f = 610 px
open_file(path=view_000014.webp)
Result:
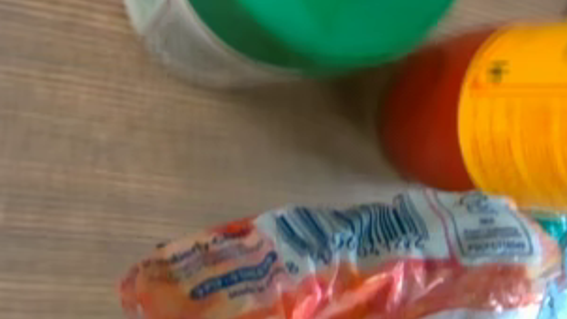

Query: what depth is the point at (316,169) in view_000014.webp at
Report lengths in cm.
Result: 22.4
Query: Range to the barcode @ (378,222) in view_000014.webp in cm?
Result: 10.0
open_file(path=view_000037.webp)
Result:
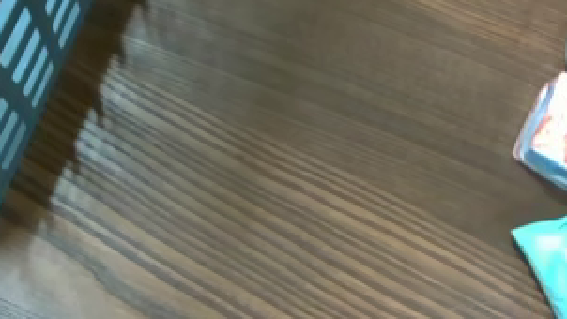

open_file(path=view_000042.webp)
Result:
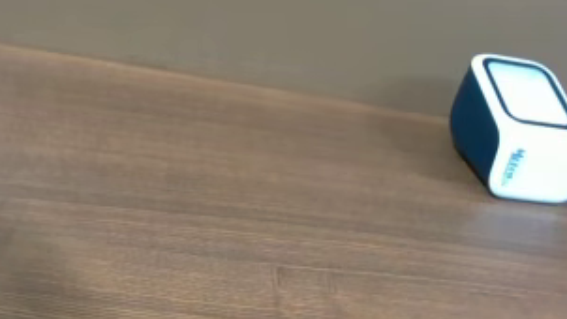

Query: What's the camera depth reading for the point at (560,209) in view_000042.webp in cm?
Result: 55.0
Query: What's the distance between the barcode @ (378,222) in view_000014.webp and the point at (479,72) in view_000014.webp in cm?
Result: 9.6
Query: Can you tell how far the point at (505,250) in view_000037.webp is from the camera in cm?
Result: 37.2
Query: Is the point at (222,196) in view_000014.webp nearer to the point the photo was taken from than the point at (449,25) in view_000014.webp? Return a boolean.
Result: True
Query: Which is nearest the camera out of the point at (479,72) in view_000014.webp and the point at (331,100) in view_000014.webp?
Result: point at (479,72) in view_000014.webp
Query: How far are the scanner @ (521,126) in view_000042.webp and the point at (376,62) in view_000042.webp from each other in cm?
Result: 16.6
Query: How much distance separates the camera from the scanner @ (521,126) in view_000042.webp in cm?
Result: 52.2
